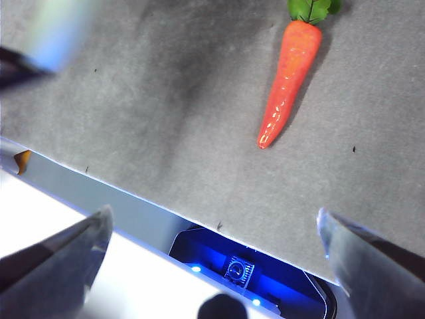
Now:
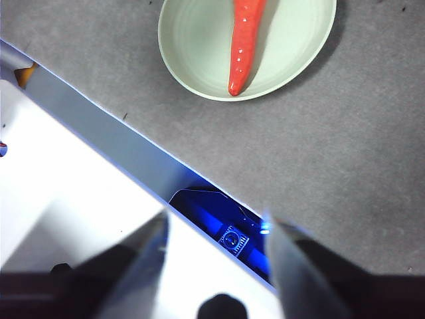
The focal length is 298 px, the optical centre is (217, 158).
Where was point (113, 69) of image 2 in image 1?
[73, 132]
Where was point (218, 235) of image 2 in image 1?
[224, 269]
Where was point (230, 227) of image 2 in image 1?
[233, 258]
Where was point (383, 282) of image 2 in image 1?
on the gripper
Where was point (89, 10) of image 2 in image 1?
[48, 89]
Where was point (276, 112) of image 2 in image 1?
[207, 135]
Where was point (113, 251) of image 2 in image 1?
on the gripper
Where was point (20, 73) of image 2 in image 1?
[20, 157]
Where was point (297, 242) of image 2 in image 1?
on the gripper
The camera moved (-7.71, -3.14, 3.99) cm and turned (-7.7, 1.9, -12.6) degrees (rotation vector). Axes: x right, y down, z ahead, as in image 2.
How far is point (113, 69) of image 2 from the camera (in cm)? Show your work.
Same point in image 1: (73, 132)
Lens distortion: small
Without the rotation = (73, 132) rotated by (7.7, -1.9, 12.6) degrees = (70, 57)
Parallax in x = 70 - 113 = -43 px
Pixels from centre = 70 - 217 = -147 px
Depth = (focal length * move right - pixels from centre * move ahead) / parallax = (298 * (-7.71) - (-147) * 3.99) / (-43) = (-2297.58 - (-586.53)) / (-43) = -1711.05 / (-43) = 39.8 cm
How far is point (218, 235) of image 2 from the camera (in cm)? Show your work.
Same point in image 1: (224, 269)
Lens distortion: small
Without the rotation = (224, 269) rotated by (7.7, -1.9, 12.6) degrees = (195, 224)
Parallax in x = 195 - 218 = -23 px
Pixels from centre = 195 - 217 = -22 px
Depth = (focal length * move right - pixels from centre * move ahead) / parallax = (298 * (-7.71) - (-22) * 3.99) / (-23) = (-2297.58 - (-87.78)) / (-23) = -2209.8 / (-23) = 96.1 cm
